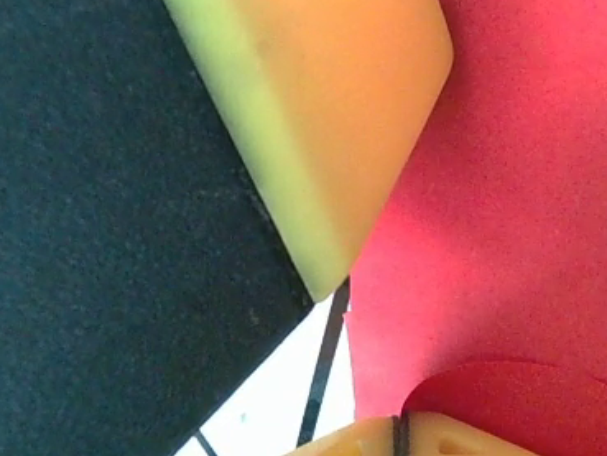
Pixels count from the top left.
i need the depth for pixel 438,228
8.8cm

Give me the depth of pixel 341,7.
6.1cm

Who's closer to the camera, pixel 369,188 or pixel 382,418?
Pixel 369,188

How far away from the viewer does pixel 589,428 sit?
7.0cm

